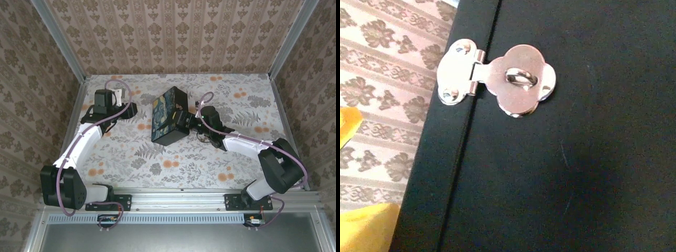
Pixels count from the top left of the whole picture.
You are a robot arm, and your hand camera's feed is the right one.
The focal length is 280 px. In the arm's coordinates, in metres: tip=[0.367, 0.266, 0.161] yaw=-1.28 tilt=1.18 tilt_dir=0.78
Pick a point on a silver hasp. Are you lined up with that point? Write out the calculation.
Silver hasp: pixel (502, 78)
Where the gripper would land if lowered vertically: (533, 214)
Gap right in the picture ≈ 0.016 m (measured in the arm's xy plane; from this camera angle, the point appears left of the landing spot)
Gap up in the picture ≈ 0.035 m
Picture right, in the arm's axes = (cos(yaw), sin(yaw)) = (cos(-1.28), sin(-1.28)) = (0.287, -0.958)
Picture up, in the arm's axes = (-sin(yaw), cos(yaw)) = (0.958, 0.287)
Move = gap right × picture right + gap up × picture up = 0.016 × (0.287, -0.958) + 0.035 × (0.958, 0.287) = (0.038, -0.005) m
Goal = tip + move = (0.367, 0.266) + (0.038, -0.005) = (0.405, 0.261) m
Length of the move = √(0.038² + (-0.005)²) = 0.038 m
Lined up (within 0.02 m)? 0.038 ≥ 0.02, so no
